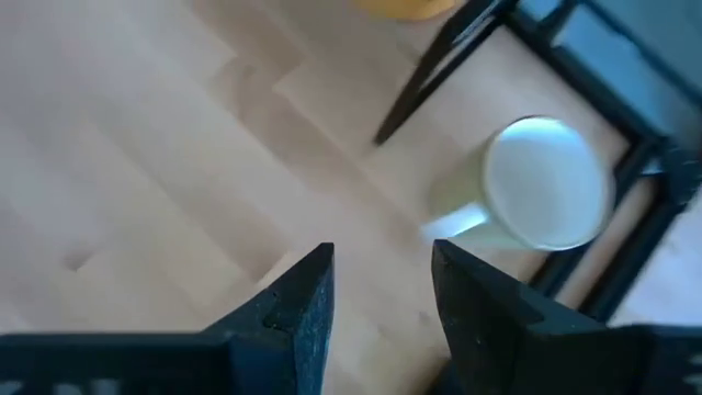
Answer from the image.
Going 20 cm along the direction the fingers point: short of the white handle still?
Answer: no
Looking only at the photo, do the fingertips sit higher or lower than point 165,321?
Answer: The fingertips are higher in the photo.
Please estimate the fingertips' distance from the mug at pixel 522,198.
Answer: Close to 16.1 cm.
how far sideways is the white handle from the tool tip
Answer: Roughly 5.6 cm right for the white handle.
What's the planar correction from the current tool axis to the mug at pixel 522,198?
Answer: Shift 10.1 cm right and 2.5 cm down.
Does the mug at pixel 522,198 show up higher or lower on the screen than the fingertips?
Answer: The mug at pixel 522,198 is higher in the picture.
